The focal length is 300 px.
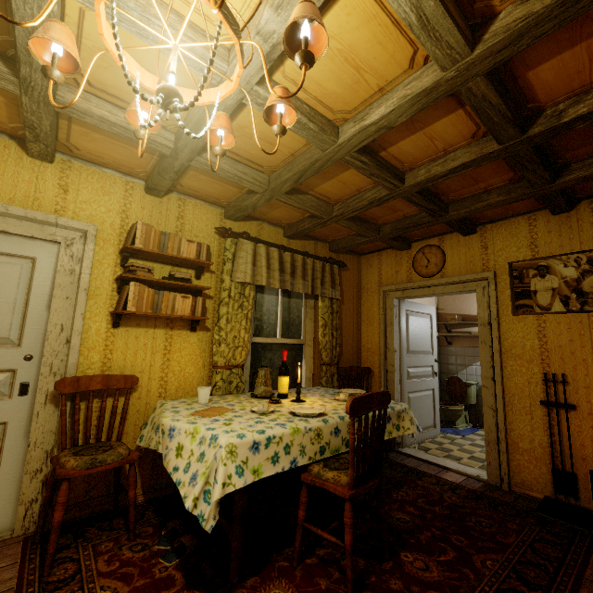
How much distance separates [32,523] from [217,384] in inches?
62.5

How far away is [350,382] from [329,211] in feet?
8.52

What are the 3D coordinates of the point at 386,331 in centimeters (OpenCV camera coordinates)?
(134, 51, 438)

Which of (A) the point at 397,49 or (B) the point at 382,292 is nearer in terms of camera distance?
(A) the point at 397,49

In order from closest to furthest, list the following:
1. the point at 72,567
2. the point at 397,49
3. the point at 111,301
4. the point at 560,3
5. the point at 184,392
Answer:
the point at 560,3 < the point at 397,49 < the point at 72,567 < the point at 111,301 < the point at 184,392

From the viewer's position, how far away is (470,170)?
2312 mm

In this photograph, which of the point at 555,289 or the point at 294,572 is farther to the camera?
the point at 555,289

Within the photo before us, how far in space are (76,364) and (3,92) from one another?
1.90 m

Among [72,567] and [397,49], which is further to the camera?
[72,567]

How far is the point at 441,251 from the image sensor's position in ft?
12.8

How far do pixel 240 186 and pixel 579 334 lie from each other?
3534 millimetres

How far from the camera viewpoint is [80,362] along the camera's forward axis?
242 cm

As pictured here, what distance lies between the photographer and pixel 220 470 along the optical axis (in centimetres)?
158

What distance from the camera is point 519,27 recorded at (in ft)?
4.20

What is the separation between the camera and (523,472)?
2.99 meters

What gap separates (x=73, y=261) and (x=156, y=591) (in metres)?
2.35

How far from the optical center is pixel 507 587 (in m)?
1.79

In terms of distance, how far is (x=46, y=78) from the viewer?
1062mm

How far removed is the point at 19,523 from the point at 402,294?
14.5ft

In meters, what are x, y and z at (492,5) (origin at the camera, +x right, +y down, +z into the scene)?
(0.86, -1.29, 1.31)

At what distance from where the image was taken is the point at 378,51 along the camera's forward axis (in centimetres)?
153

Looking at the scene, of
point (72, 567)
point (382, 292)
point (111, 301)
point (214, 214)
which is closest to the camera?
point (72, 567)

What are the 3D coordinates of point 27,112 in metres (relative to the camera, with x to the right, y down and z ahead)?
(-1.70, -1.16, 1.87)
